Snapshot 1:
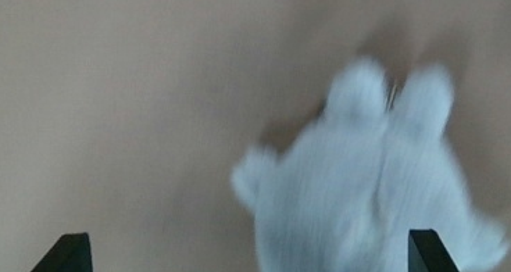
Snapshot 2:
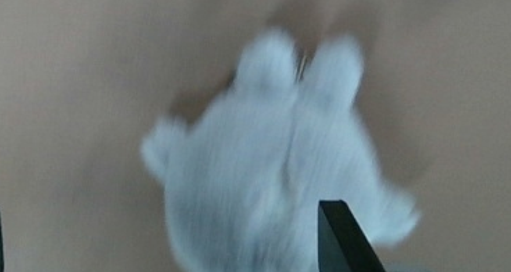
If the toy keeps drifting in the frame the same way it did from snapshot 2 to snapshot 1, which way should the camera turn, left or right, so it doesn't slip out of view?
right
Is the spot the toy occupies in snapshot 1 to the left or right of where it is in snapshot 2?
right
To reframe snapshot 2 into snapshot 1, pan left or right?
left
